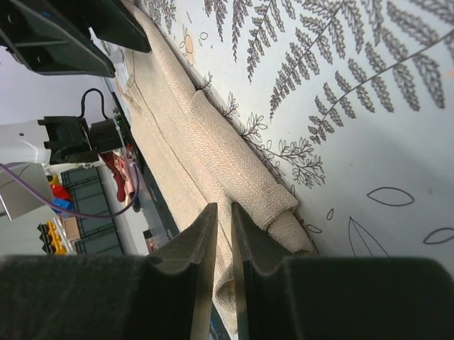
The camera is separated from the cloth near (174, 134) by 21.5 cm.
The lateral offset of the cloth near (174, 134) from the gripper fingertips is 4.0 cm to the left.
